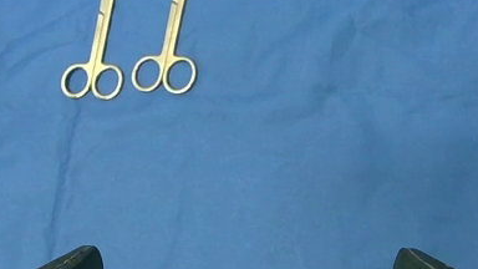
> Relative to the TCP, is the blue cloth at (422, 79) off to the right?
Yes
> Euclidean distance, fingertips → the instrument at (166, 60) in inches? Leave out the unit.
10
> Measured only along the gripper's pointing direction, how far away from the fingertips is the blue cloth in inches? Leave out the unit.
7
